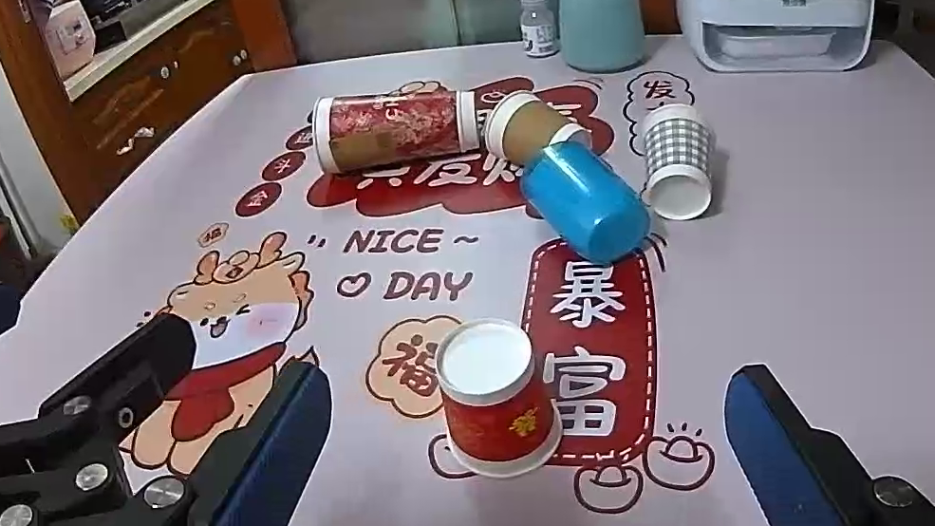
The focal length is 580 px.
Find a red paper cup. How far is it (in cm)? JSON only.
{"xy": [499, 412], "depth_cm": 29.5}
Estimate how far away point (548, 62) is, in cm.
79.7
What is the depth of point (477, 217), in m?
0.53
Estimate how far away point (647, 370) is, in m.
0.37
